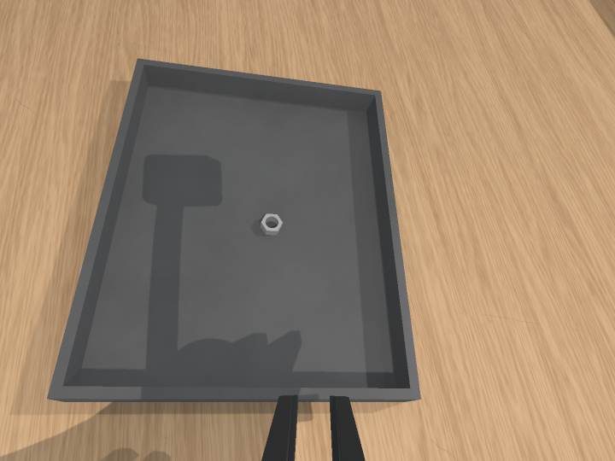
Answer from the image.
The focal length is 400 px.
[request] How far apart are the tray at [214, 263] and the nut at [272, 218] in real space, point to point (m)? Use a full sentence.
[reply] The estimated distance from the nut at [272, 218] to the tray at [214, 263] is 0.050 m.
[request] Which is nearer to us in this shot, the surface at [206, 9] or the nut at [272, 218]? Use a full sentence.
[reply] Depth-wise, of the surface at [206, 9] and the nut at [272, 218], the nearer is the nut at [272, 218].
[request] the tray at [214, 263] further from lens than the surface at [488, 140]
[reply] No
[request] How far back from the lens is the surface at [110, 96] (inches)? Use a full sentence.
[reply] The depth of the surface at [110, 96] is 11.9 in.
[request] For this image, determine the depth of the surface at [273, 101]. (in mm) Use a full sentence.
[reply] The surface at [273, 101] appears at a camera distance of 327 mm.
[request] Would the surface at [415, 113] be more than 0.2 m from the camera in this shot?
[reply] Yes
